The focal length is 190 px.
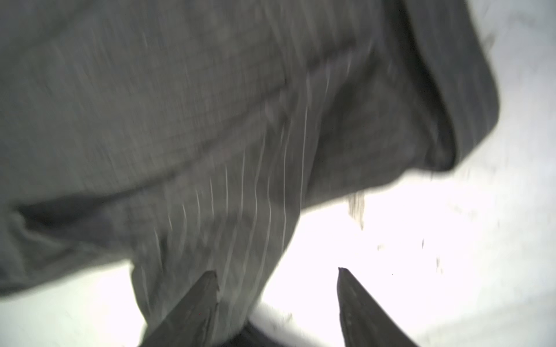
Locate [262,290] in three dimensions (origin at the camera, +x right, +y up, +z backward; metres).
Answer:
(-0.011, -0.104, -0.178)

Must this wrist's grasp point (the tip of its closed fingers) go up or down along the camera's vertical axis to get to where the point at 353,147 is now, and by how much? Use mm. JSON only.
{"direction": "up", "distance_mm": 66}

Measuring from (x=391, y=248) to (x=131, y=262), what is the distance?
0.813 ft

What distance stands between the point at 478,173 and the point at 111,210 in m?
0.32

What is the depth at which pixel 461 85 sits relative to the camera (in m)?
0.13

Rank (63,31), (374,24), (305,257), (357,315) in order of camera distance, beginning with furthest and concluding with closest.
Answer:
(63,31) > (305,257) > (374,24) > (357,315)

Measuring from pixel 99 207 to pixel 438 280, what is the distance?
31.9 centimetres

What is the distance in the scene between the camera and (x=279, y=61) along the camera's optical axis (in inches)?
6.17

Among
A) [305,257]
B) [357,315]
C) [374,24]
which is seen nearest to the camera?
[357,315]

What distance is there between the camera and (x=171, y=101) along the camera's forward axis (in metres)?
0.18

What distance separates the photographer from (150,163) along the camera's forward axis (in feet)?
0.62

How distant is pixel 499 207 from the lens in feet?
0.47

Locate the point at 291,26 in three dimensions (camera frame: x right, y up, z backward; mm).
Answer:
(13, 104, -152)

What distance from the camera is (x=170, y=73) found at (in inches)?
6.92

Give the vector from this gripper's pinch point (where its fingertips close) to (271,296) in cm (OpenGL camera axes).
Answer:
(-0.2, -6.0, -8.6)

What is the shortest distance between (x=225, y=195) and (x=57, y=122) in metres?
0.20

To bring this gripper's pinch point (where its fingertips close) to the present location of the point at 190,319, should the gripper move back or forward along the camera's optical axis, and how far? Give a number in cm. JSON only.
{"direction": "back", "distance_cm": 2.7}

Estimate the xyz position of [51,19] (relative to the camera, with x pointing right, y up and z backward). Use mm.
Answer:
(-221, 139, -193)

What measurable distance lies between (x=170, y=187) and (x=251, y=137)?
0.09 m

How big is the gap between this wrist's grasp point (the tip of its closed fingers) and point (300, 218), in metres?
0.08

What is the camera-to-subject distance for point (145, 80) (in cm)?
18.1

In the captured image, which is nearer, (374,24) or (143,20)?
(374,24)

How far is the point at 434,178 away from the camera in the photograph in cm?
14.9

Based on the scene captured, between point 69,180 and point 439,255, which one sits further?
point 69,180

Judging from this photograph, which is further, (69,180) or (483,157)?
(69,180)

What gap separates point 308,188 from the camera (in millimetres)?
160

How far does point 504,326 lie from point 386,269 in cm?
9.2
